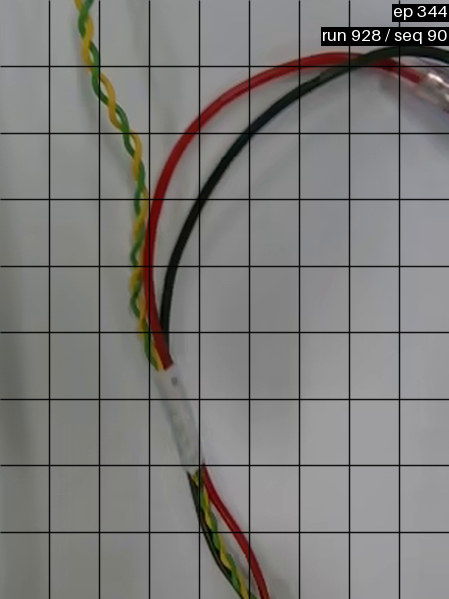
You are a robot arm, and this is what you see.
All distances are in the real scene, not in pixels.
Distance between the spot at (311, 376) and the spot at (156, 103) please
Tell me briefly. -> About 2.4 inches apart.
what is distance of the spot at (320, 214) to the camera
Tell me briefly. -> Approximately 4.5 inches.
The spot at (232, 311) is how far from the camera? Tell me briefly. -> It's roughly 4.7 inches from the lens.
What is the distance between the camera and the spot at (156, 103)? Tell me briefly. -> Depth: 4.3 inches.
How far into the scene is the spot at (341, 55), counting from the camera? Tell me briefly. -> Approximately 4.2 inches.
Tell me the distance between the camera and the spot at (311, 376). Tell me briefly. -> 4.9 inches from the camera.
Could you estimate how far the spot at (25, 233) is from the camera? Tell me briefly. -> It's about 4.5 inches away.
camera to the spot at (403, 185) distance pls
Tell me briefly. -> About 4.5 inches.
